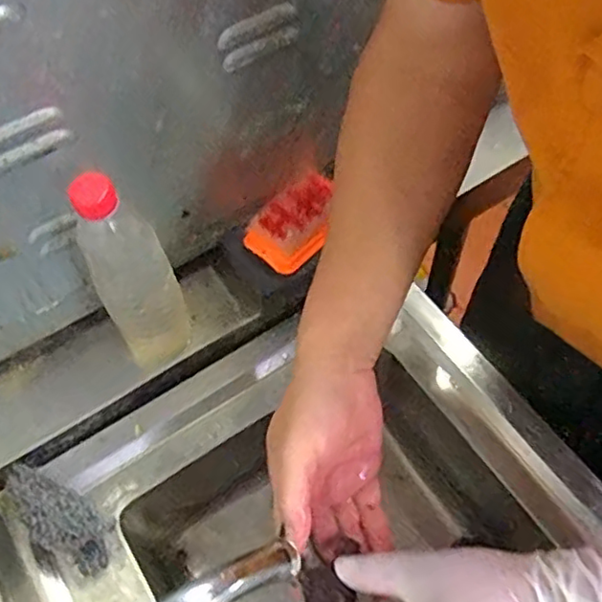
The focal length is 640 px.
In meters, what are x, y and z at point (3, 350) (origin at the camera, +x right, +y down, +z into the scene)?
(-0.283, 0.047, 0.608)

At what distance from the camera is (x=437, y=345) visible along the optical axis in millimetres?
680

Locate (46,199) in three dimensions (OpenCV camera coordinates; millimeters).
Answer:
(-205, -82, 514)

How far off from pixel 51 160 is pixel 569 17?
0.372 metres

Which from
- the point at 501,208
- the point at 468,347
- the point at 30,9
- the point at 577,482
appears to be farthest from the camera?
the point at 501,208

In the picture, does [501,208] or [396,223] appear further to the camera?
[501,208]

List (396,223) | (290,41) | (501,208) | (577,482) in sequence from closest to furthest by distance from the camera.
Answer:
(396,223), (290,41), (577,482), (501,208)

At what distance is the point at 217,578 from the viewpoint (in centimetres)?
28.9

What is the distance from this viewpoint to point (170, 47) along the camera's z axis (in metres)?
0.478

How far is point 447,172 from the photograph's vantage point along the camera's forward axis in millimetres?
470

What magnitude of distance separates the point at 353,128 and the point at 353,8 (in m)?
0.150

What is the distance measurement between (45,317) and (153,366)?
4.40 inches

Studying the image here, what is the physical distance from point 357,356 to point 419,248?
0.094 metres

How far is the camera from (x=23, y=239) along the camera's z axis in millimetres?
532

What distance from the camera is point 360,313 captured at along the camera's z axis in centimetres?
46.8

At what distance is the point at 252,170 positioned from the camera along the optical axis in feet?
2.027

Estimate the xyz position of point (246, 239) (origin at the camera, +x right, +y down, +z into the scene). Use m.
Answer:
(-0.055, -0.062, 0.646)

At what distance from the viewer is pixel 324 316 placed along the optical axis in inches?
18.37

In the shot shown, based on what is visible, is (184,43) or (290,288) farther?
(290,288)

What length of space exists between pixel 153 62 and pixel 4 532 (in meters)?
0.417

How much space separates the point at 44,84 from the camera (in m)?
0.443

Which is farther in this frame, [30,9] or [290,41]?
[290,41]

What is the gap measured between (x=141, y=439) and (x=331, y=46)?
0.404 meters
